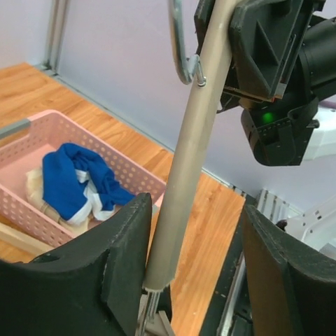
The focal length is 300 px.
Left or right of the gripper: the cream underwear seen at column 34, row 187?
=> Left
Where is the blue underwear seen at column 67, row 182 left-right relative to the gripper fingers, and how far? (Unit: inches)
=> Left by 8.3 inches
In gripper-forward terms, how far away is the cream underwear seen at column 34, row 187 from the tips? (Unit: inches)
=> Around 8.3 inches
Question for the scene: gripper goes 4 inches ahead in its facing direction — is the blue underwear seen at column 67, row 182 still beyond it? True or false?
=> True
